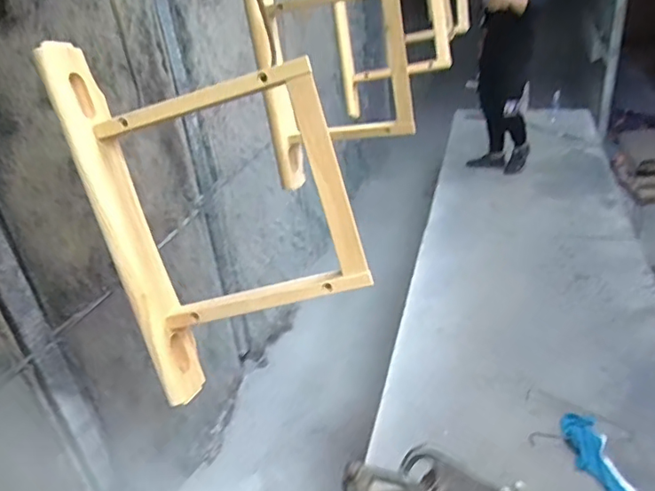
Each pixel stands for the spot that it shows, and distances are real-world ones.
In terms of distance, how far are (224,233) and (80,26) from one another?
1.12 metres

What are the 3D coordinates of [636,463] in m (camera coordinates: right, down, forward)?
(0.927, 0.652, 1.653)

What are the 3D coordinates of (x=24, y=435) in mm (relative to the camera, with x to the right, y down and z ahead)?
(-862, 541, 1593)

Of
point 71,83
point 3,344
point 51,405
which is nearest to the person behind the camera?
point 71,83

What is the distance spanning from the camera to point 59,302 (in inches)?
65.94

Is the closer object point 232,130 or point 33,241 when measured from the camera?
point 33,241

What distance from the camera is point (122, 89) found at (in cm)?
184.8

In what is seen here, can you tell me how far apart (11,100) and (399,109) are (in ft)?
3.41

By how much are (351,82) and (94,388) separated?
4.203 feet

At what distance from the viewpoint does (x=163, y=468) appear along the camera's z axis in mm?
2196

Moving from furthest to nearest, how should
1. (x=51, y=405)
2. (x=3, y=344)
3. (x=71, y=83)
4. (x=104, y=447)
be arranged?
(x=104, y=447), (x=51, y=405), (x=3, y=344), (x=71, y=83)

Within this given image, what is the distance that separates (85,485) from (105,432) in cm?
16.7

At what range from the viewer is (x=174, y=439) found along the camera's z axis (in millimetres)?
2239

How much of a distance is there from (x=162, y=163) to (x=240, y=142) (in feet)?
2.13

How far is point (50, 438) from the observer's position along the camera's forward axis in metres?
1.67

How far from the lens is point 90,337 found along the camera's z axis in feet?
6.00

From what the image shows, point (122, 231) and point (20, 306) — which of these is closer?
point (122, 231)

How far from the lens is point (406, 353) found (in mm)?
2034

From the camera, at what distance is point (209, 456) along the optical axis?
8.174 ft

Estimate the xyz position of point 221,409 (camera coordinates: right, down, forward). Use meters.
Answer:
(-0.500, 0.775, 2.632)

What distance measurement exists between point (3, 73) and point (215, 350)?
1571mm

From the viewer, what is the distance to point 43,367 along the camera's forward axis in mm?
1651
